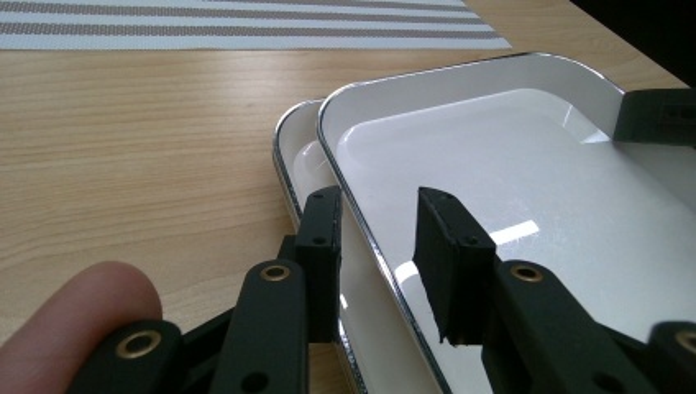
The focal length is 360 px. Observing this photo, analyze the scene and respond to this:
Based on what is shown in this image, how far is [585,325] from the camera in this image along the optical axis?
0.053 m

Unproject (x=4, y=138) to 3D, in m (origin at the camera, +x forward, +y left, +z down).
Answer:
(0.144, 0.140, -0.024)

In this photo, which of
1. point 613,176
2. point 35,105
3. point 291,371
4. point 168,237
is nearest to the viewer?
point 291,371

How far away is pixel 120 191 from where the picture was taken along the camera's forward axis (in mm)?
140

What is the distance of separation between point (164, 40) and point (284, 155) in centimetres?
11.7

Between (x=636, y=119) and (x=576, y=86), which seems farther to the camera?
(x=576, y=86)

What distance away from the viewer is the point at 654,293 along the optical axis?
14.0cm

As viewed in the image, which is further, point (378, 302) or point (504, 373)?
point (378, 302)

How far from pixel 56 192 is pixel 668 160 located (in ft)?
0.885

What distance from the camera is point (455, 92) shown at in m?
0.198

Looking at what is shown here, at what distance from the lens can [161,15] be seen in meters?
0.219

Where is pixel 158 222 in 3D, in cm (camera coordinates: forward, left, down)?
(13.5, 7.2, 1.0)

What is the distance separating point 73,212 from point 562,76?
0.248m

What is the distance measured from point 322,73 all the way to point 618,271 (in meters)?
0.179

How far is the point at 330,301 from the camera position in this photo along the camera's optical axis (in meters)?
0.075

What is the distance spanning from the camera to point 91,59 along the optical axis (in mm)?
183

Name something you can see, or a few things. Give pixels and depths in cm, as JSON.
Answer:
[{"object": "grey-and-white striped placemat", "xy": [247, 20], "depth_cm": 23.5}]

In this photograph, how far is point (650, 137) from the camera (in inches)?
6.53
